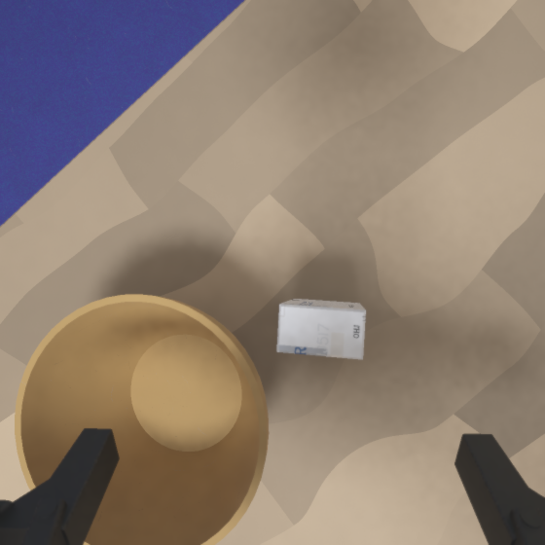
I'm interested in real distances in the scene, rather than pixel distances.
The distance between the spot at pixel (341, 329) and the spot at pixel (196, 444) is 10.7 cm.
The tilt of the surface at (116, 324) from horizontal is 70°.
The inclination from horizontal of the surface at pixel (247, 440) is 66°.
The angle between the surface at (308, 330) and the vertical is 90°.
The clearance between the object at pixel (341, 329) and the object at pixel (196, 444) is 1.1 cm.
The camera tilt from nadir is 9°.
